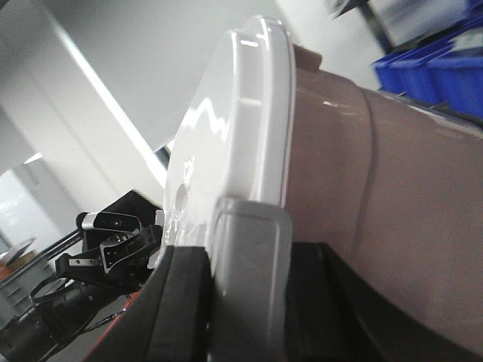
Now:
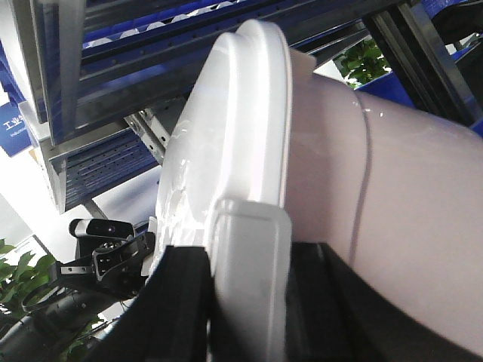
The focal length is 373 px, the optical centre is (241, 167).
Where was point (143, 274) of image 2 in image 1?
[149, 266]
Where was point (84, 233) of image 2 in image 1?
[90, 226]
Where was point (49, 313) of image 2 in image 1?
[56, 305]
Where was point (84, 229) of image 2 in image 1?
[91, 223]
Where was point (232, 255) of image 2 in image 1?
moved
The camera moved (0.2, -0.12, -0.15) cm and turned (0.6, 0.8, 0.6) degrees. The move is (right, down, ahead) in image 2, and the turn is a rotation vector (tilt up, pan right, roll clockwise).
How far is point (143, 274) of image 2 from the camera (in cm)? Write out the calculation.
In image 1: (149, 266)
Lens distortion: small
With the camera's turn undone = (149, 266) rotated by (-0.6, -0.8, -0.6) degrees = (144, 272)
Parallax in y = 272 - 274 = -2 px, too small to triangulate
Depth by eye ~ 41.7 cm
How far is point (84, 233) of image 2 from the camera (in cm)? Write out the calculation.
In image 1: (90, 226)
Lens distortion: small
With the camera's turn undone = (90, 226) rotated by (-0.6, -0.8, -0.6) degrees = (84, 232)
Parallax in y = 232 - 233 = -1 px, too small to triangulate
Depth by eye ~ 46.0 cm
